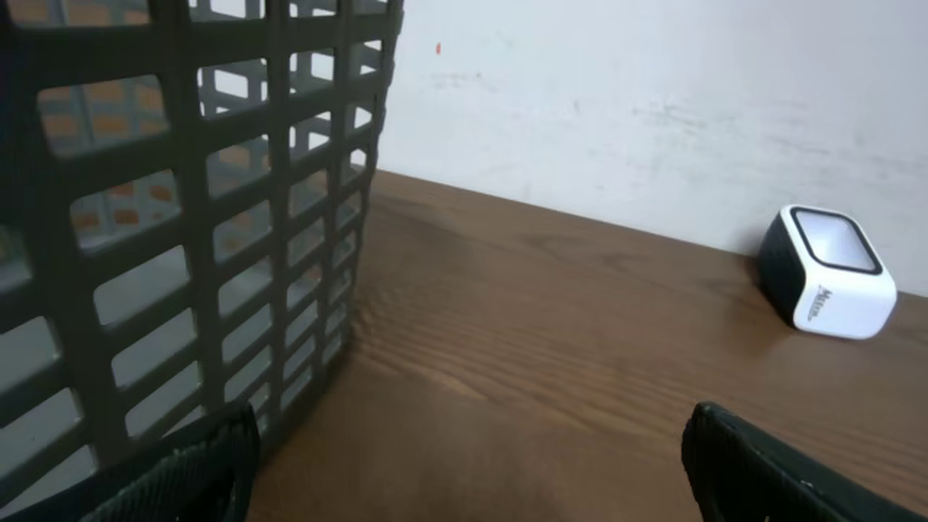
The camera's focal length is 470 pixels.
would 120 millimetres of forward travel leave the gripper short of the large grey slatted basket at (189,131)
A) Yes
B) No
B) No
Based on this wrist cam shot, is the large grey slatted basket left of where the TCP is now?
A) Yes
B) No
A) Yes
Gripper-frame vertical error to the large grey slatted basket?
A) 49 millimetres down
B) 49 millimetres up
B) 49 millimetres up
